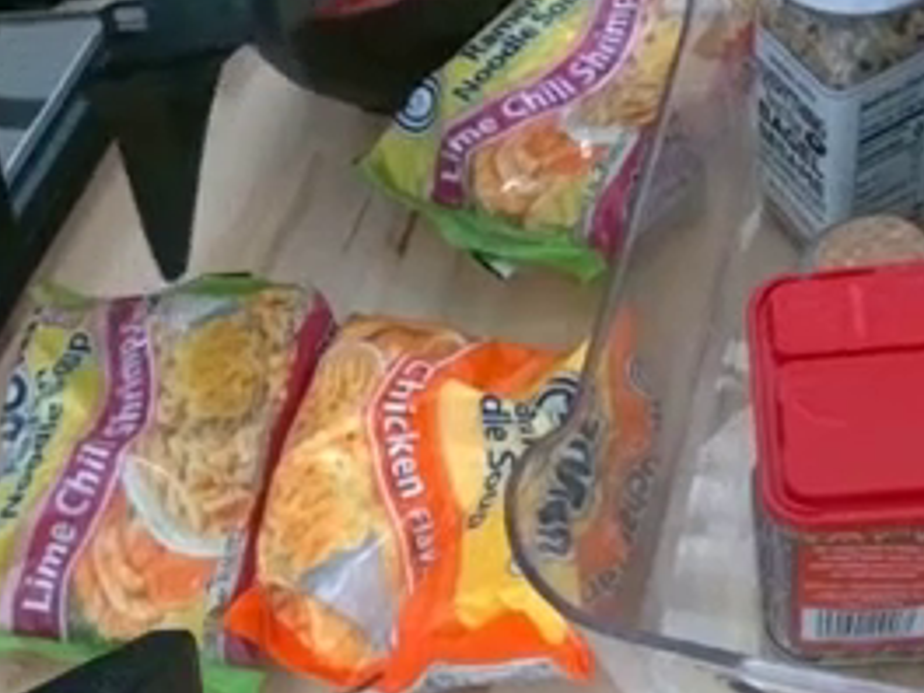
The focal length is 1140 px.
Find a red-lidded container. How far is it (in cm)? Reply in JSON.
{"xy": [873, 414], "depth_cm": 23.7}
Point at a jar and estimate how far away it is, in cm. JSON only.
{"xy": [855, 1], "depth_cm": 27.8}
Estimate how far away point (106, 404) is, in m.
0.34
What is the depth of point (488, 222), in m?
0.36
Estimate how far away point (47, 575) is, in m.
0.33
